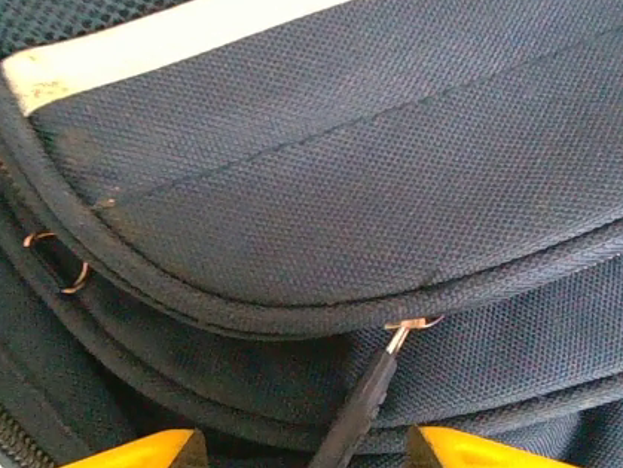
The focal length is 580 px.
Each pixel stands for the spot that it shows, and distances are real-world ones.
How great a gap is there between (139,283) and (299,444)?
4.4cm

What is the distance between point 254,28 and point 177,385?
0.07 m

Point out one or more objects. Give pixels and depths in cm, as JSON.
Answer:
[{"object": "student bag", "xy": [411, 153], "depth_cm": 9.4}]

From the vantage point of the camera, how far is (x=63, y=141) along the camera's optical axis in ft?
0.29

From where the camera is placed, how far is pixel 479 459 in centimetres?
7.8

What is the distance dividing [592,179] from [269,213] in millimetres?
52

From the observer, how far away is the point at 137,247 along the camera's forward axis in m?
0.09

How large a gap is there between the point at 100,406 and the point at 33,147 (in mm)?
54

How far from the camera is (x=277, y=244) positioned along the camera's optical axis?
0.298 ft

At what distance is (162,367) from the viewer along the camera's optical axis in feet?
0.35

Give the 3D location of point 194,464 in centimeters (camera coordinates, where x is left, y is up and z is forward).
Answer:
(1.7, -3.4, 8.5)

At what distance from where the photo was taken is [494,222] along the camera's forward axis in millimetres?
91

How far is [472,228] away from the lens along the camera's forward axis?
91 mm

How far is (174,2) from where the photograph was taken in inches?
3.61

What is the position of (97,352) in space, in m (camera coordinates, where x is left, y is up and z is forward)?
(0.041, -0.023, 0.108)
